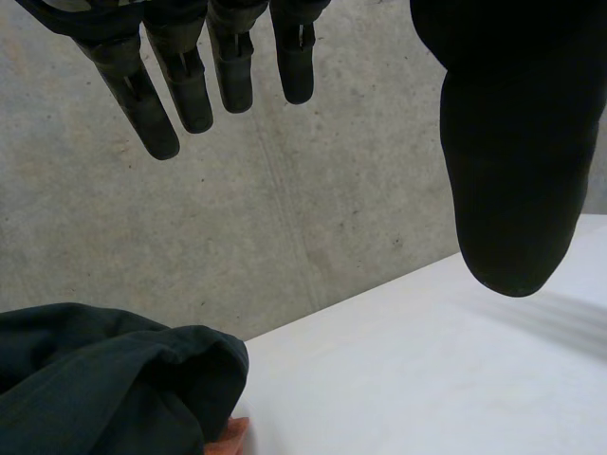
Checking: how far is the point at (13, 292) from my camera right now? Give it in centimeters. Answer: It's roughly 60.4 centimeters from the lens.
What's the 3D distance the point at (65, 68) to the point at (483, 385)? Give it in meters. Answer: About 0.753 meters, straight-line.
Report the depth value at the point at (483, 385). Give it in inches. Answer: It's about 15.9 inches away.
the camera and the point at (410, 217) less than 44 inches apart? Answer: yes
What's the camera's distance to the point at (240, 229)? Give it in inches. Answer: The point at (240, 229) sits about 27.8 inches away.
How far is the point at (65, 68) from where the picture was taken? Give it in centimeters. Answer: Somewhere near 60.0 centimeters.
